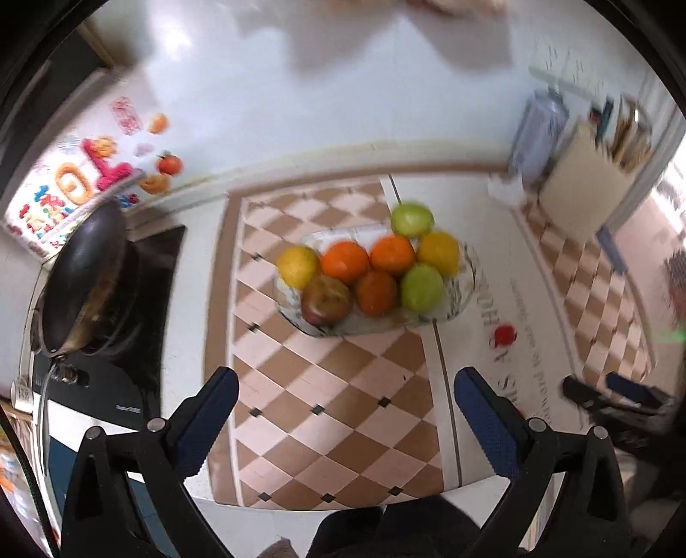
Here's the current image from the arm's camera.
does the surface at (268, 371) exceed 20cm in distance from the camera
yes
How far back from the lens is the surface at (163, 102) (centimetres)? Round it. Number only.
27
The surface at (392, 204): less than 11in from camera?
no
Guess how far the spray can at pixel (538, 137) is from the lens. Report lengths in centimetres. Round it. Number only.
33
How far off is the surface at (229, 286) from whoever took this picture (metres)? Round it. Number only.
0.39
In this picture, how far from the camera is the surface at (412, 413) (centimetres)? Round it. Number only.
29
